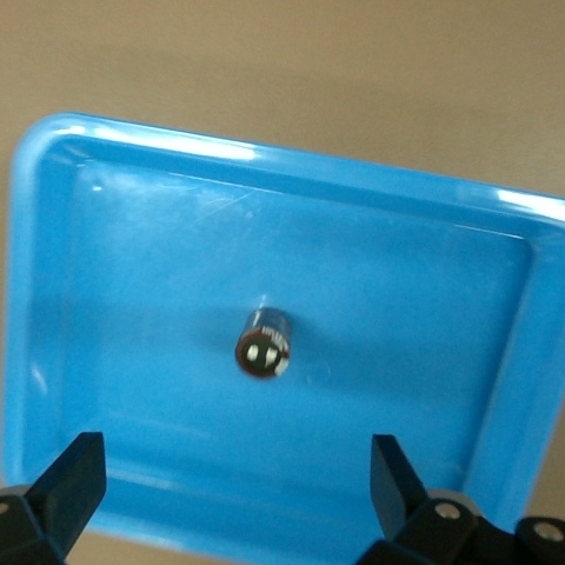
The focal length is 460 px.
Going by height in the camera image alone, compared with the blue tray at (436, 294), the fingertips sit lower.
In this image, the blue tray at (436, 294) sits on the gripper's right.
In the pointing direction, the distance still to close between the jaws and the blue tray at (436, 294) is 12.4 centimetres.
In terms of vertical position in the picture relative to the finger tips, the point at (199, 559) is further down.
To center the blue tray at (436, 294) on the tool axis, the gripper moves 11.6 centimetres to the right and 4.7 centimetres up.
